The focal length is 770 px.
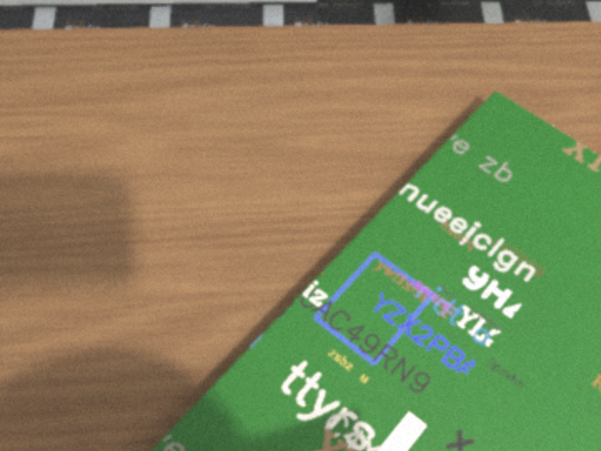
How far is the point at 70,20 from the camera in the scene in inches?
50.89

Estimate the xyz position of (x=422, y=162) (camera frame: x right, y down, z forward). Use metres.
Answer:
(0.053, -0.028, 0.335)

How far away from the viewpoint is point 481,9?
4.257 feet

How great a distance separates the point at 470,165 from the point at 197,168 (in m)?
0.115

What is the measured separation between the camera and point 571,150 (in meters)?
0.316

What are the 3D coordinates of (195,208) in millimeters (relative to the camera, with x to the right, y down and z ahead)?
(-43, -7, 325)

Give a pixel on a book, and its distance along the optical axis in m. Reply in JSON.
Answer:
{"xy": [478, 385], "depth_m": 0.265}

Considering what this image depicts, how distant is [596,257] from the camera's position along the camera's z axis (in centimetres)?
29.0

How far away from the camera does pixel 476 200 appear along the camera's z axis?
0.998 ft

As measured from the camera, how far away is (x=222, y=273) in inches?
12.17

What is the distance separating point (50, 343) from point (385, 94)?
0.178 metres

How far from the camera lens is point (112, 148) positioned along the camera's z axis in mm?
341

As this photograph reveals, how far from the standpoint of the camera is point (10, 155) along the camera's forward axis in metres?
0.341
